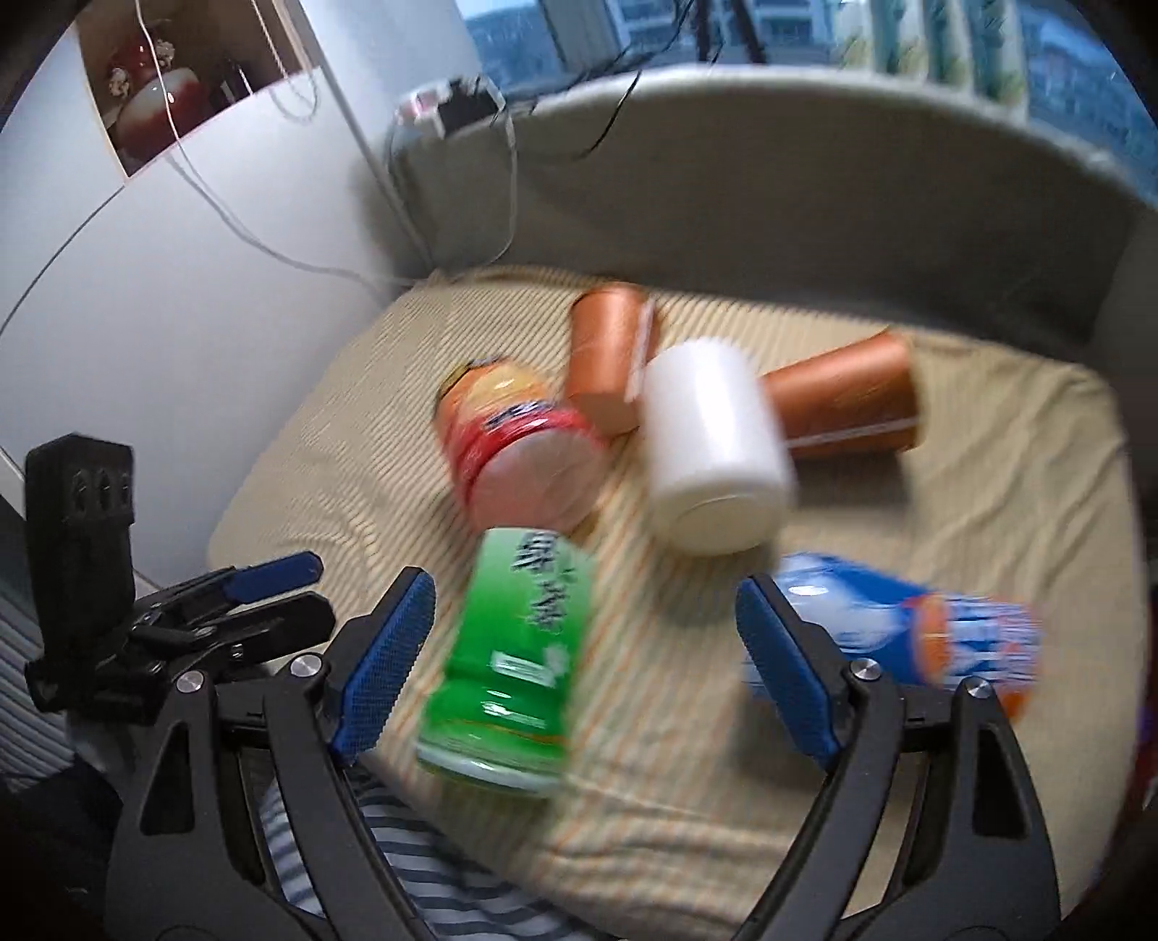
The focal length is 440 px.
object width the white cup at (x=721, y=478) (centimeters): 7
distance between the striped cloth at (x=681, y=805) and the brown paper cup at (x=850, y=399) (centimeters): 21
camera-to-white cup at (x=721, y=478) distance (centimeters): 18
